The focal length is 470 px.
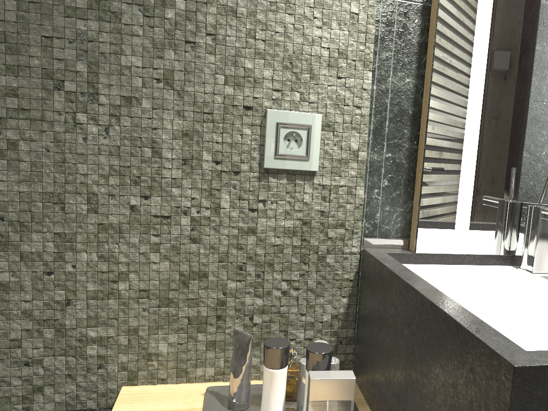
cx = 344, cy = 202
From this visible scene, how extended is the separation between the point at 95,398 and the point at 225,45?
2.67 ft

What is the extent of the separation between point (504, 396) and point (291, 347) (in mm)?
6751

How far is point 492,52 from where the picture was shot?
3.58ft

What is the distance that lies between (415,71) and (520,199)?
408mm

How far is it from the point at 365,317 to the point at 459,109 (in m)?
0.53

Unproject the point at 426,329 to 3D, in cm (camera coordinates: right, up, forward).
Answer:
(13, -21, 76)

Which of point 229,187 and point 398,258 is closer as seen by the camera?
point 229,187

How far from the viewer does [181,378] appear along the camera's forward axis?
3.46 feet

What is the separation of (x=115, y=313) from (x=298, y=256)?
0.41 meters

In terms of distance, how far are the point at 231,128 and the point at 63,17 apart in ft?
1.24

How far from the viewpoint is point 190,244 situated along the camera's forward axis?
1.02 metres

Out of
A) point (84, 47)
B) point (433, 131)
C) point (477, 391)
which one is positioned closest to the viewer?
point (477, 391)

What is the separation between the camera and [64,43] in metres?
0.92

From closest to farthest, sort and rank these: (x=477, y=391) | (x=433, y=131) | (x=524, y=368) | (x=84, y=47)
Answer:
(x=524, y=368), (x=477, y=391), (x=84, y=47), (x=433, y=131)

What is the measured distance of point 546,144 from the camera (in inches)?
45.5

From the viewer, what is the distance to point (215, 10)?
978 millimetres

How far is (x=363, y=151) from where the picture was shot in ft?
3.57

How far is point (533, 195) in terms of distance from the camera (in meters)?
1.16

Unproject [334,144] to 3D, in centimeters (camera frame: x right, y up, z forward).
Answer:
(-2, 13, 108)

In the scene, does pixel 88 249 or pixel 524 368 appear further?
pixel 88 249

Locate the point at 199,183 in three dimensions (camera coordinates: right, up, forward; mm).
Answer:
(-313, 41, 1013)

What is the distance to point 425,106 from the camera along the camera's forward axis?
3.59ft

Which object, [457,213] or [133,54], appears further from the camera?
[457,213]
